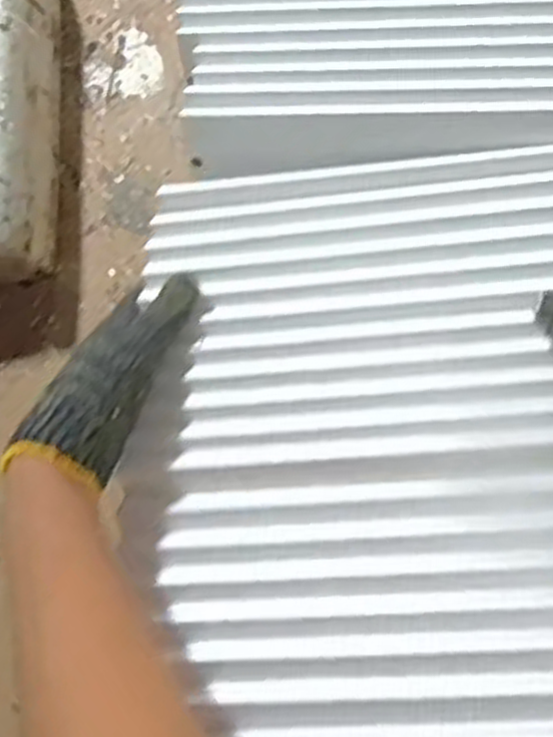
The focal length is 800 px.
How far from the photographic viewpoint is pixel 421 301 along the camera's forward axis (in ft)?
1.629

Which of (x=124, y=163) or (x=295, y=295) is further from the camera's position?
(x=124, y=163)

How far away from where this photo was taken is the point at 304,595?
1.666 ft

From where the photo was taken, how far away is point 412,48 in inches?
20.32

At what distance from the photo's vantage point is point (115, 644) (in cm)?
41.7

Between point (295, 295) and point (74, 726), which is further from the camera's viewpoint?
point (295, 295)

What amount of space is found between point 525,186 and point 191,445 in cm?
26.1

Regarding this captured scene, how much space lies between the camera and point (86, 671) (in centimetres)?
40.2

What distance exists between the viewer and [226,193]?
532 millimetres

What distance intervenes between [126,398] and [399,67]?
277mm

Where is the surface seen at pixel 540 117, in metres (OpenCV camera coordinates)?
(0.172, -0.162, 0.483)

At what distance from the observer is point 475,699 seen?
478 mm

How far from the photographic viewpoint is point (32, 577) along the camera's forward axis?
42.3 centimetres

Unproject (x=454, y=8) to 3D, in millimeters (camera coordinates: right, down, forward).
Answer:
(124, -251, 510)

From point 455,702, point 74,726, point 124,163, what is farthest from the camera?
point 124,163

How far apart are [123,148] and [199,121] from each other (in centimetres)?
15.2

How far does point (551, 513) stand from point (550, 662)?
7.4 centimetres

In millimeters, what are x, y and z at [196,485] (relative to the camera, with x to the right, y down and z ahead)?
(-44, 63, 520)

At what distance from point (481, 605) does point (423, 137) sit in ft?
0.934

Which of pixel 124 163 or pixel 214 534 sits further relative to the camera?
pixel 124 163

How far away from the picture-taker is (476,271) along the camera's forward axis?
486 mm

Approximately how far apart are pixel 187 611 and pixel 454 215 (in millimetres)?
279

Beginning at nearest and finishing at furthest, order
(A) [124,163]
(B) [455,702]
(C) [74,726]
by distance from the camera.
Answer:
(C) [74,726]
(B) [455,702]
(A) [124,163]
